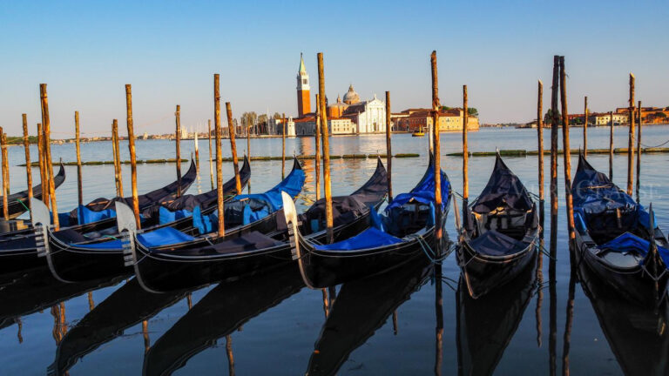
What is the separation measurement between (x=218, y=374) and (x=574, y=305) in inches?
160

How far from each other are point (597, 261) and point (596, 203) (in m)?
2.32

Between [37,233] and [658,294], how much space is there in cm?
751

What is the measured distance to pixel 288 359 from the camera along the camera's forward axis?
194 inches

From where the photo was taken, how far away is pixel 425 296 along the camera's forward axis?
6.59 metres

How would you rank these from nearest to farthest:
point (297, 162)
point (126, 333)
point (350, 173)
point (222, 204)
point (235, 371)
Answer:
point (235, 371) → point (126, 333) → point (222, 204) → point (297, 162) → point (350, 173)

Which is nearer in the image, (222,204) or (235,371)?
(235,371)

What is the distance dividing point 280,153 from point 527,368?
144 feet

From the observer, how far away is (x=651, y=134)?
61.1 metres

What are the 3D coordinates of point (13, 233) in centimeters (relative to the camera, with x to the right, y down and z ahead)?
(-553, 79, 898)

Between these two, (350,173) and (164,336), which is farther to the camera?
(350,173)

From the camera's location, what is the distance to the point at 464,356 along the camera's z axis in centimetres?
487

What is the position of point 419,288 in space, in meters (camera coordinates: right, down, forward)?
(1.12, 1.33, 6.89)

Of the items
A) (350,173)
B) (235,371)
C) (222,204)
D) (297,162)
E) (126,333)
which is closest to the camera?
(235,371)

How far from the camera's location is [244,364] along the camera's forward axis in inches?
192

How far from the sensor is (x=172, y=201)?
10.8 meters

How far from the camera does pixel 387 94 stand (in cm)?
1207

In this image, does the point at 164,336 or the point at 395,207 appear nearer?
the point at 164,336

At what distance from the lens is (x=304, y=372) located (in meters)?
4.68

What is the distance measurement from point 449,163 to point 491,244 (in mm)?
22128

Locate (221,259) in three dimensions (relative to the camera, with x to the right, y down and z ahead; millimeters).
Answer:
(-1460, 930, 6750)

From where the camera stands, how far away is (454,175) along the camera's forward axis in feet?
70.6

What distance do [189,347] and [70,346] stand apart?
4.16 ft
